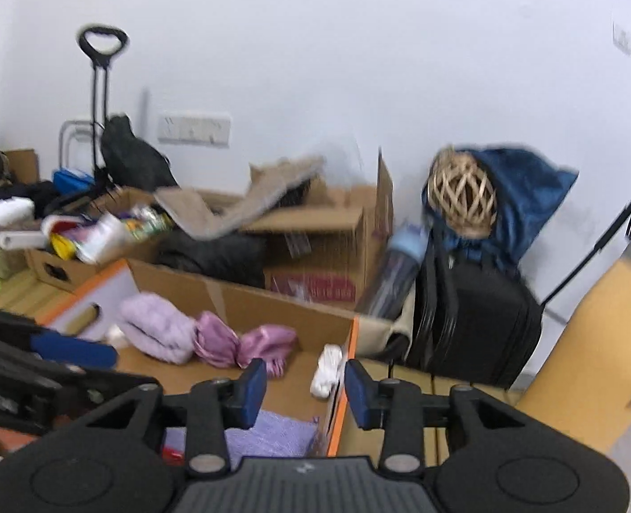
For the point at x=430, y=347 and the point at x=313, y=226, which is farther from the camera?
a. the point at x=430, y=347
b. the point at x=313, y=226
b.
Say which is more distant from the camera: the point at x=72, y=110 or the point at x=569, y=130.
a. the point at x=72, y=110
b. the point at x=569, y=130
a.
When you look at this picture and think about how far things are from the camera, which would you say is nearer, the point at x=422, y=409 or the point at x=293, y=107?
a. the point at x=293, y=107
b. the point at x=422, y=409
b.
